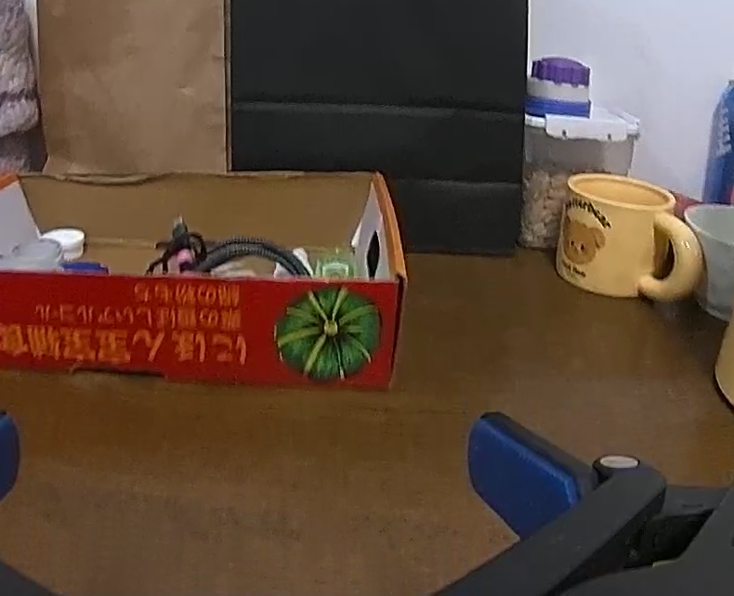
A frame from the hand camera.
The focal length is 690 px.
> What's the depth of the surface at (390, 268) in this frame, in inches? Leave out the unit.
15.9
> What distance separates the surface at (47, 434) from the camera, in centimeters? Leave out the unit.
34.1
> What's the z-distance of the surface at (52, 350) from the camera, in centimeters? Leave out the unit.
38.8
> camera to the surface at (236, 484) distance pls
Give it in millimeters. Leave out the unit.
322
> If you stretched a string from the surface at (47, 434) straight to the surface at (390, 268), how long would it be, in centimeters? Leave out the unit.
21.6
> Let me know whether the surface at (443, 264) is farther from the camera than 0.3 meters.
yes
